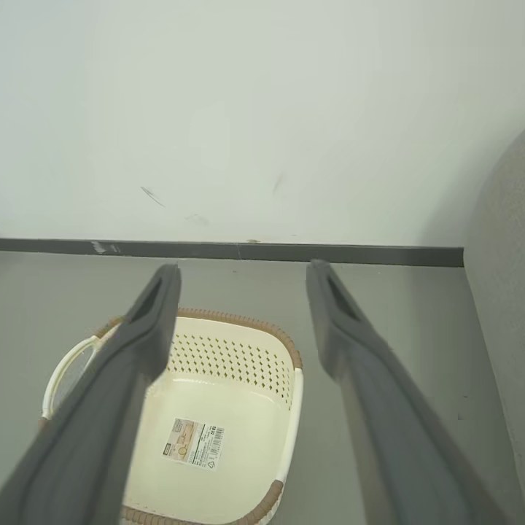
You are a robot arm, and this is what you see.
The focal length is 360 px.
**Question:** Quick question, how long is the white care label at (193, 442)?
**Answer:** 76 millimeters

